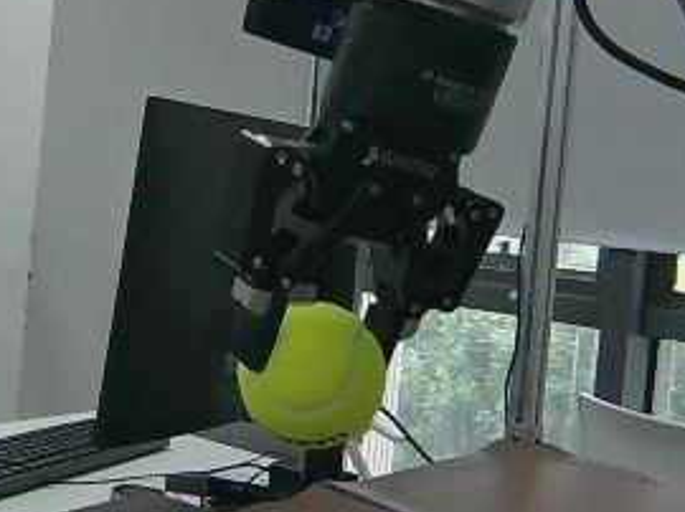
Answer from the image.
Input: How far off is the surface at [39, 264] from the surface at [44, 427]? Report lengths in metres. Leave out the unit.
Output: 0.81
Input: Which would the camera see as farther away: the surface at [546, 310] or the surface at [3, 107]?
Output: surface at [3, 107]
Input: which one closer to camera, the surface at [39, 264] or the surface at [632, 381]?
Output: surface at [39, 264]
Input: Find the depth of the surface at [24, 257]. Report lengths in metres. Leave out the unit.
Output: 2.35
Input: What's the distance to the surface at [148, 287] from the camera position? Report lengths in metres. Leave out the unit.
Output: 1.04
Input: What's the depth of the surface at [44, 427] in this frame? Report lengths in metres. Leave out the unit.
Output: 1.61
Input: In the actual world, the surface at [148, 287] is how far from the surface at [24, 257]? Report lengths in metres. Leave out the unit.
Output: 1.40
